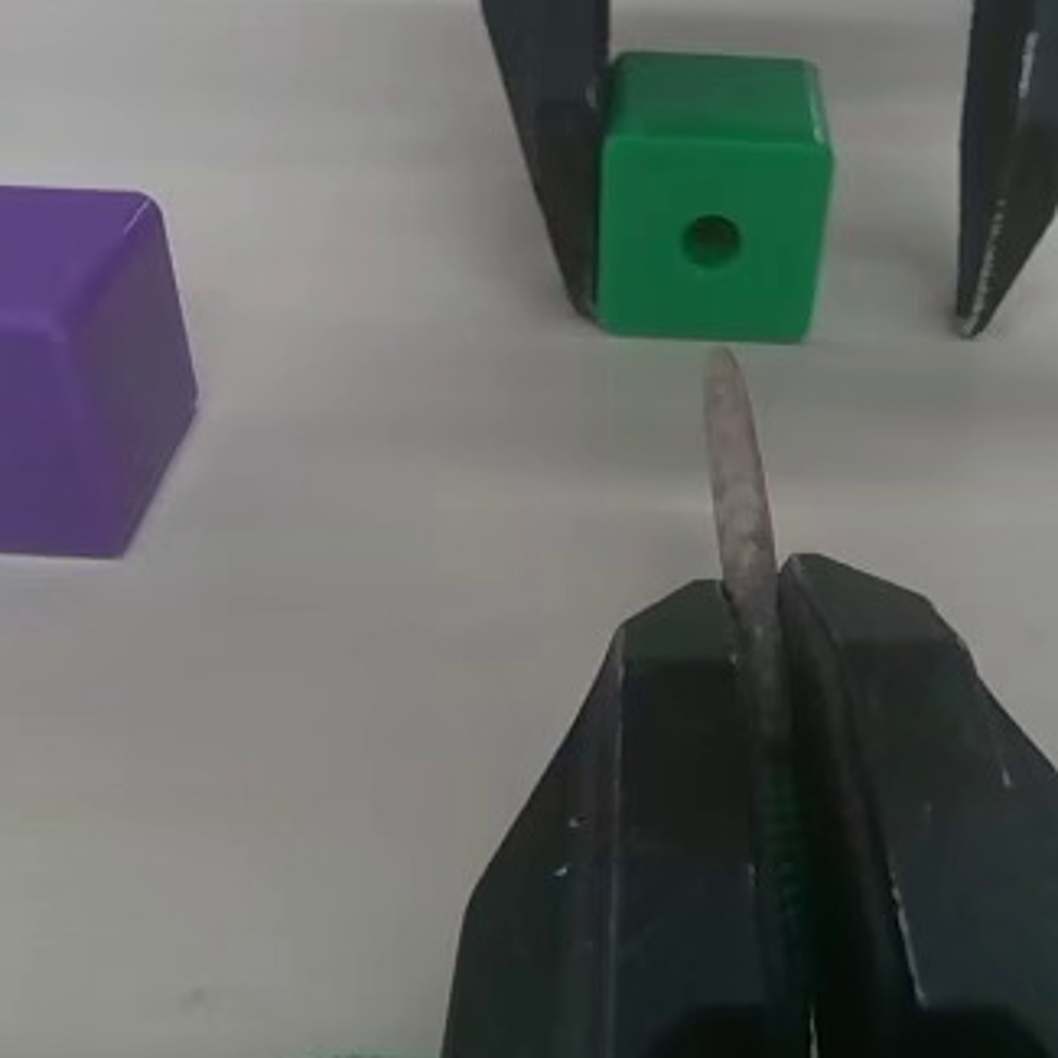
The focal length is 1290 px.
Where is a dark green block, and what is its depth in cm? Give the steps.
Pixel: (711, 203)
Edges: (708, 340), (719, 54)
Apparent span = sqrt((719 - 708)^2 + (340 - 54)^2) = 286 px
Real span ≈ 3.9 cm
Depth = focal length * real span / apparent span = 1290 * 3.9 / 286 = 17.6 cm
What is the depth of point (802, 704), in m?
0.081
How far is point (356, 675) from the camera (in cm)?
12.5
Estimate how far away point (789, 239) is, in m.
0.164
